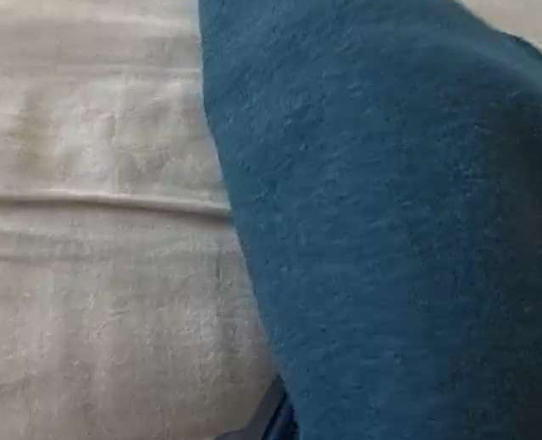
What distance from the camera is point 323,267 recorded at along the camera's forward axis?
0.094m

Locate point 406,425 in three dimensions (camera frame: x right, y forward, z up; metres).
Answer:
(0.021, 0.079, -0.034)

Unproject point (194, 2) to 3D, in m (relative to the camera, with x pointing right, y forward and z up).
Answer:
(-0.029, 0.160, 0.070)

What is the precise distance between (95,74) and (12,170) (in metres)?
0.036

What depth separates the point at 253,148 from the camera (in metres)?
0.111

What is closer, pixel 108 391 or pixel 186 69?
pixel 108 391

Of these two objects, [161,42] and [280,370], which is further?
[161,42]

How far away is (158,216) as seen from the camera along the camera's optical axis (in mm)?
123

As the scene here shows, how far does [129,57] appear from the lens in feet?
0.466

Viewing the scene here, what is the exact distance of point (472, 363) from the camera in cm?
8.0

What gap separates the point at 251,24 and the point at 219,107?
2.2cm

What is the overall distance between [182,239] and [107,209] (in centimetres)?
2.0

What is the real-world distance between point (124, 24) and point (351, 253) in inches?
4.17

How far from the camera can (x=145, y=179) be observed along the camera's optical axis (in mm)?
126

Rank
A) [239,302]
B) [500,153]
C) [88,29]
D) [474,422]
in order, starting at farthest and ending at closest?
[88,29] > [239,302] > [500,153] > [474,422]

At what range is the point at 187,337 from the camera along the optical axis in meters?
0.111

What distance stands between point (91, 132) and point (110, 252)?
3.3 cm

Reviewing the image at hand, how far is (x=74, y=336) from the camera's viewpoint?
10.4 centimetres

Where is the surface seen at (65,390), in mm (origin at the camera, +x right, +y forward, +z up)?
(-44, 98, -33)

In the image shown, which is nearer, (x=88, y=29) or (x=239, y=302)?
(x=239, y=302)

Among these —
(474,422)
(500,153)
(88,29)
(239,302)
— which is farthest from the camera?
(88,29)

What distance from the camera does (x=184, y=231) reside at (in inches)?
4.85

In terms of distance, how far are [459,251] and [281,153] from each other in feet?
0.134
